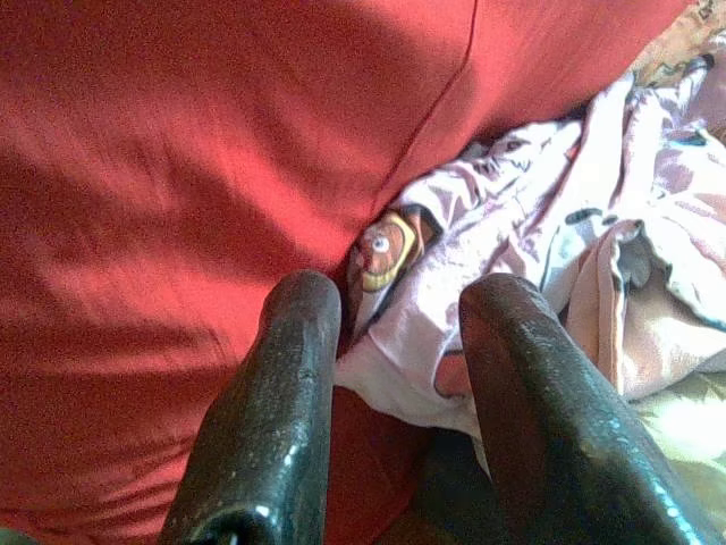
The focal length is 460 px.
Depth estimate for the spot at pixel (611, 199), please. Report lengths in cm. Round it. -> Approx. 44 cm.
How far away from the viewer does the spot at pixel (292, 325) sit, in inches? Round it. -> Approx. 3 in.
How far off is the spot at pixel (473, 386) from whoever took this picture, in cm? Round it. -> Approx. 10 cm.
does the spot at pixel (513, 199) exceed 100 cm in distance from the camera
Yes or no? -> No.
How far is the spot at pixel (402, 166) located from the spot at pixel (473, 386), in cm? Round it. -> Approx. 22 cm.
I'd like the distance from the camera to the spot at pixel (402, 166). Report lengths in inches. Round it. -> Approx. 12 in.
